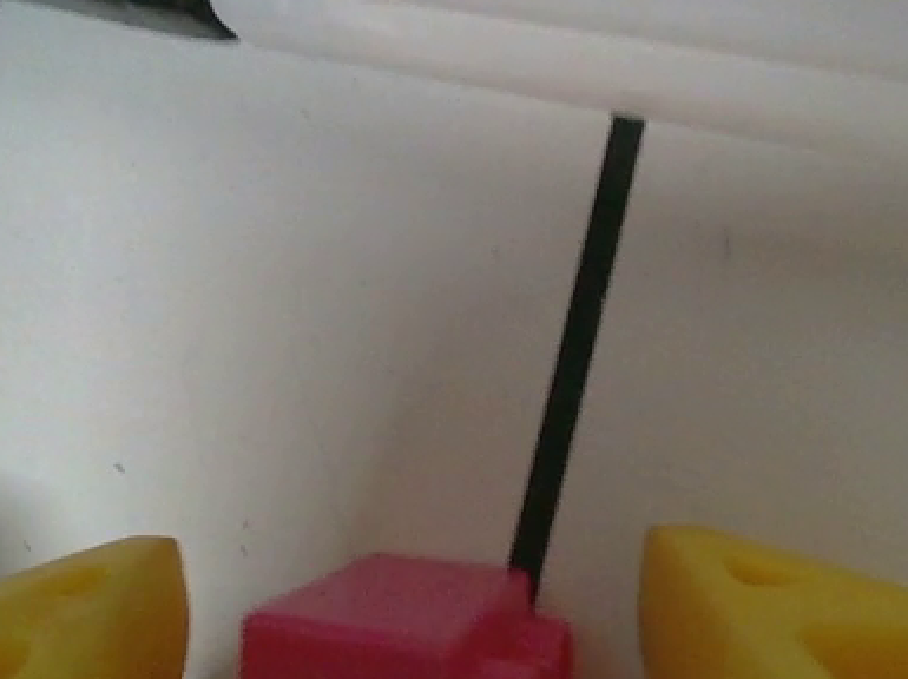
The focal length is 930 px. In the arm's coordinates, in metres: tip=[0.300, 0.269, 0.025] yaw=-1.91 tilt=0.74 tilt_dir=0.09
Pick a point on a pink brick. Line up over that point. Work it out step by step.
Pink brick: at (390, 677)
Where the gripper would land: (409, 582)
Error right in the image: about 0.005 m (measured in the arm's xy plane; from this camera angle, the point appears left of the landing spot)
Error up in the image: about -0.005 m
Image right, in the arm's axes = (cos(yaw), sin(yaw)) = (cos(-1.91), sin(-1.91)) = (-0.333, -0.943)
Image up, in the arm's axes = (-sin(yaw), cos(yaw)) = (0.943, -0.333)
Move = error right * image right + error up * image up = 0.005 * (-0.333, -0.943) + (-0.005) * (0.943, -0.333) = (-0.006, -0.003) m
Goal = tip + move = (0.300, 0.269) + (-0.006, -0.003) = (0.294, 0.266) m
Length of the move = sqrt((-0.006)^2 + (-0.003)^2) = 0.007 m
Already lined up (within 0.02 m)? 0.007 < 0.02, so yes
